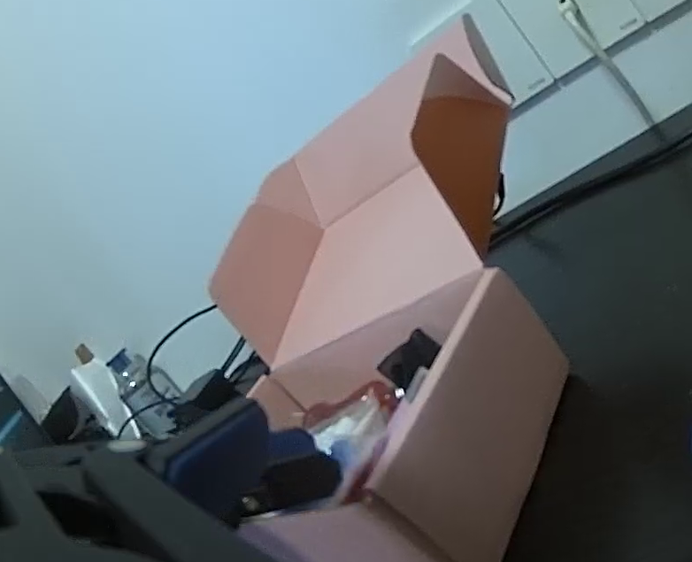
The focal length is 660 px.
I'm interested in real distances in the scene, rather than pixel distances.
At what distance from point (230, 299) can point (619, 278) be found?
22.0 cm

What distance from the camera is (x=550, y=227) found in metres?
0.436

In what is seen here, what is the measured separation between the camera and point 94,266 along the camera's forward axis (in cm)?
82.3

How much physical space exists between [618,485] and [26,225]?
86.5cm

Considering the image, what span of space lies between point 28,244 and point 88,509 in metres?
0.889

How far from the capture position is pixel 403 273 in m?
0.316

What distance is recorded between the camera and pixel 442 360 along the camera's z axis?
215 millimetres

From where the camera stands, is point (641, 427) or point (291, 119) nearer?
point (641, 427)

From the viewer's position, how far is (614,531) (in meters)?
0.175

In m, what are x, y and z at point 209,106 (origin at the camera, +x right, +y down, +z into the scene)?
(-0.140, -0.169, 0.628)

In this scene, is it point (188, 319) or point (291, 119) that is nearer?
point (291, 119)

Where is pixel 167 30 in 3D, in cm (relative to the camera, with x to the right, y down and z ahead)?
(-18.7, -24.3, 60.6)

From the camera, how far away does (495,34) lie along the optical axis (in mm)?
475

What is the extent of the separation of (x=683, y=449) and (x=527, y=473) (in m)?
0.059

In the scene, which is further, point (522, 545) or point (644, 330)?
point (644, 330)

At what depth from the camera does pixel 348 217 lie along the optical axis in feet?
1.361

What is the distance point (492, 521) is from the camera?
0.202 m

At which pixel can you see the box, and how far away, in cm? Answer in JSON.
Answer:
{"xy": [456, 356], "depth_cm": 21.6}
